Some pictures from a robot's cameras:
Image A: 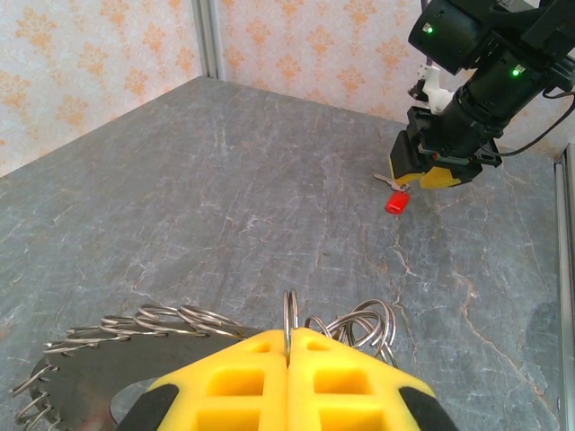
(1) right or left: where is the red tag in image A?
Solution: right
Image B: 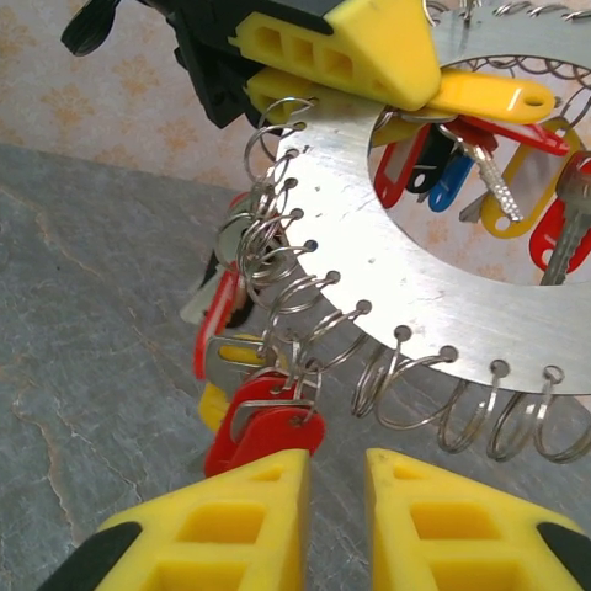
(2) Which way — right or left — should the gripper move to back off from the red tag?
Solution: left
